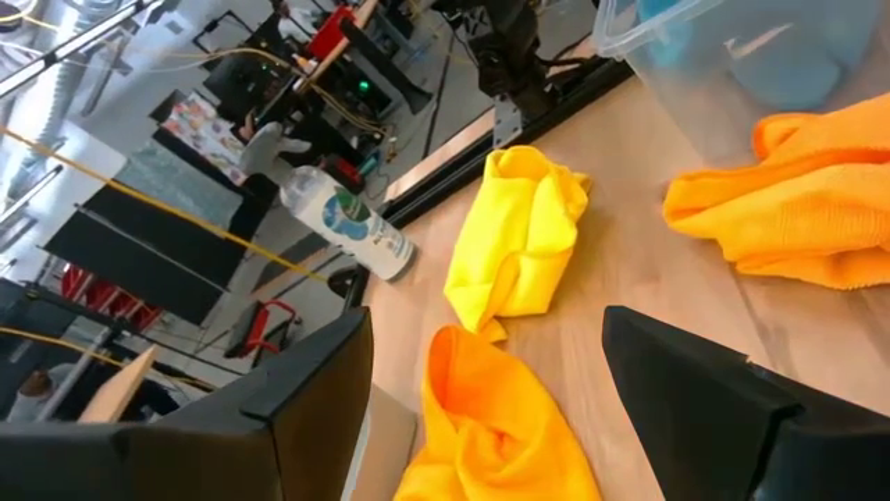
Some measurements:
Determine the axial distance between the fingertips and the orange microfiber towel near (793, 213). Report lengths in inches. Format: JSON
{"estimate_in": 5.8}
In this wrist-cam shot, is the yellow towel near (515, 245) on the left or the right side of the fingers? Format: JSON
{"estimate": "right"}
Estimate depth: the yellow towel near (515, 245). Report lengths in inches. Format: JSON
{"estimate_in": 17.4}
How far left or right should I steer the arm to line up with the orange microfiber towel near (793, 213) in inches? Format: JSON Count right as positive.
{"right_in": 7.2}
